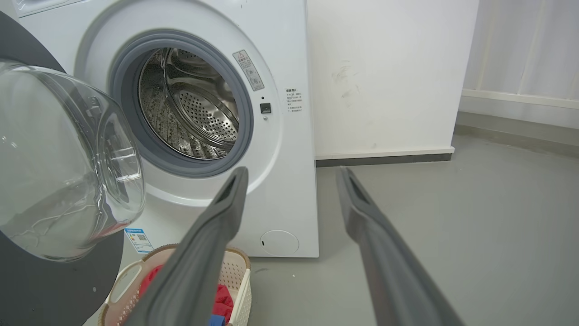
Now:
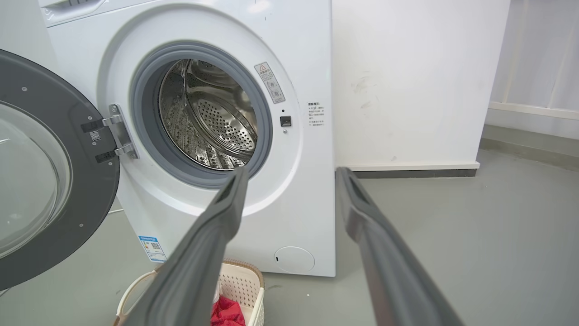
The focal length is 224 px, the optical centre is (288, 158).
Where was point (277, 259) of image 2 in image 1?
[262, 243]
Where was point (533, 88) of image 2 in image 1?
[503, 76]
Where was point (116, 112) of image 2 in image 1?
[96, 104]
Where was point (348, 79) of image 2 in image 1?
[328, 69]
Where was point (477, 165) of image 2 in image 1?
[452, 150]
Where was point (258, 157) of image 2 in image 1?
[240, 145]
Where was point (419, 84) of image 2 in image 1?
[396, 73]
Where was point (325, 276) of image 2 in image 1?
[309, 257]
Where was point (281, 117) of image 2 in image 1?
[261, 105]
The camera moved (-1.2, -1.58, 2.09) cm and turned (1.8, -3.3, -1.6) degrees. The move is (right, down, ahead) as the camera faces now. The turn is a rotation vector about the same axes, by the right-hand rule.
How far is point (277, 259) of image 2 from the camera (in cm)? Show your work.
Match in image 1: (262, 243)
Lens distortion: small
Corrected for the turn = (262, 243) rotated by (-1.8, 3.3, 1.6) degrees = (272, 250)
Disparity in y = 250 - 259 = -9 px, too small to triangulate
Depth by eye: about 62.8 cm
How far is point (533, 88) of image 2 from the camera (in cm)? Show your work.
Match in image 1: (503, 76)
Lens distortion: too large to triangulate
Depth by eye: about 107.6 cm
